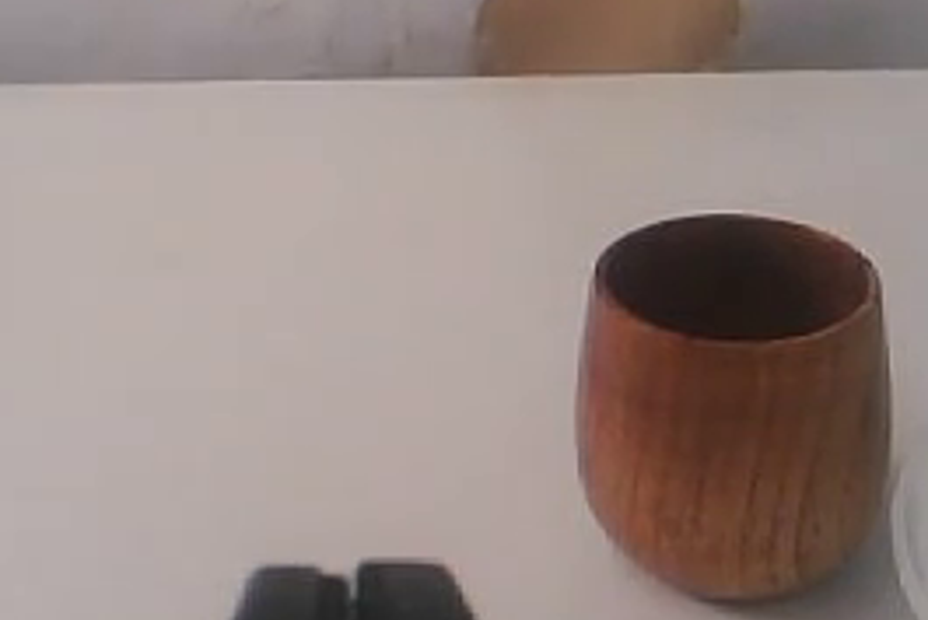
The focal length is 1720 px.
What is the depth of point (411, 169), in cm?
63.2
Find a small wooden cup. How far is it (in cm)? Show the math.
Location: (737, 355)
Edge pixels: (733, 215), (733, 597)
Size in the image = 597 - 215 = 382 px
Physical size ≈ 9.2 cm
Depth = focal length × physical size / size in the image = 1720 × 9.2 / 382 = 41.4 cm
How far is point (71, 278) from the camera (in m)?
0.574
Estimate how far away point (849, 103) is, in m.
0.655
